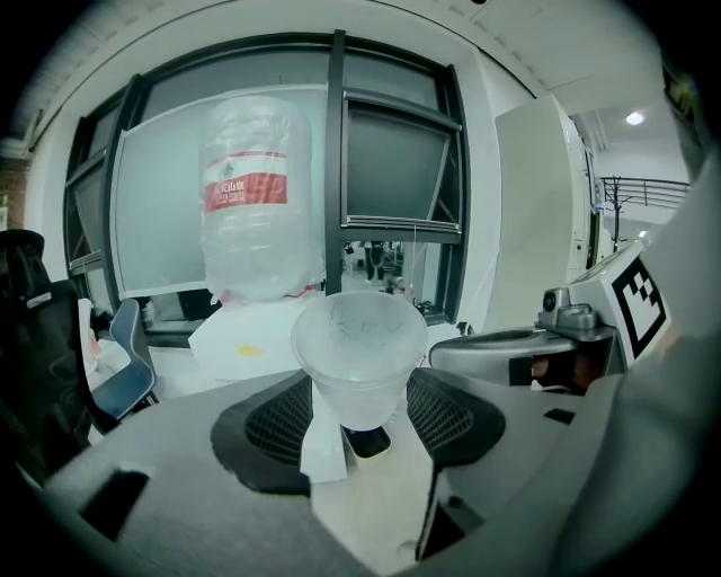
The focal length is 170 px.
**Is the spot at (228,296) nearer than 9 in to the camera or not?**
no

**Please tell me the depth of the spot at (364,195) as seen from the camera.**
The camera depth at the spot at (364,195) is 41.7 in.

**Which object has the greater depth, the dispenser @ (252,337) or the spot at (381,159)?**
Between the dispenser @ (252,337) and the spot at (381,159), the greater distance from the camera belongs to the spot at (381,159).

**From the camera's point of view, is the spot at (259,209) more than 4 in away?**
yes

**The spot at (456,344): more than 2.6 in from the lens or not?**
yes

